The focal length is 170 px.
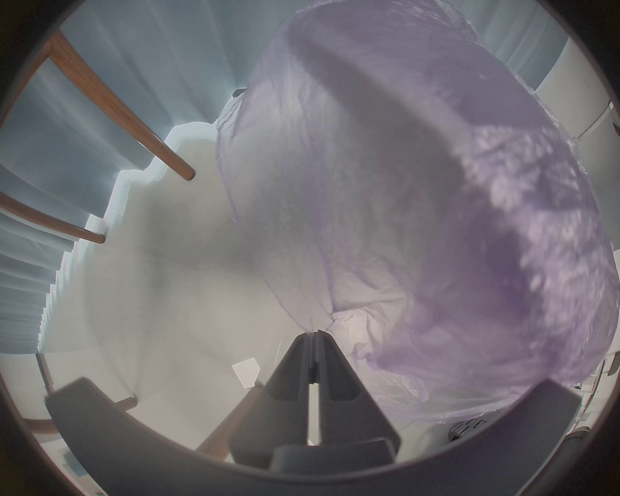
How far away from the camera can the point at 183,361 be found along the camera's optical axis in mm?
223

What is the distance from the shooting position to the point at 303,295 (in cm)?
22.3

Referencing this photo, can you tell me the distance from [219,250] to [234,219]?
58 mm

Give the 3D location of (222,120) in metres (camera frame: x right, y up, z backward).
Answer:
(-0.215, 0.316, -0.318)

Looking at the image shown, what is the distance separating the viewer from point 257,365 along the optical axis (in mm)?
221

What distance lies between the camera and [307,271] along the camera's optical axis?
0.722ft

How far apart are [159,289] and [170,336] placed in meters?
0.09

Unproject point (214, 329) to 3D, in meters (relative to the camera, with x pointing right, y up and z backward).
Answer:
(-0.157, -0.134, -0.236)

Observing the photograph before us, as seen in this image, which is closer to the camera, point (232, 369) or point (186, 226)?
point (232, 369)

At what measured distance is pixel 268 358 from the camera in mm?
223

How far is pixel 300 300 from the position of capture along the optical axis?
22.6cm

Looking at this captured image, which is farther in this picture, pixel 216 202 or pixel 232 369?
pixel 216 202

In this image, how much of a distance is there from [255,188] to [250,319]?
0.697 ft

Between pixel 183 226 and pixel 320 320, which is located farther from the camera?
pixel 183 226

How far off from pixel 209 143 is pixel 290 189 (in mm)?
272

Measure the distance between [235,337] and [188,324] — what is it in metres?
0.10

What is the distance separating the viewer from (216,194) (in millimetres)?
287

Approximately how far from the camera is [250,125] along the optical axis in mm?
287

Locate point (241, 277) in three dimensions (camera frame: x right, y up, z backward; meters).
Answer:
(-0.109, -0.047, -0.253)

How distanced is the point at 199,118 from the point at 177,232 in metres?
0.26

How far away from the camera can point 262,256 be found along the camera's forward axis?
248 mm
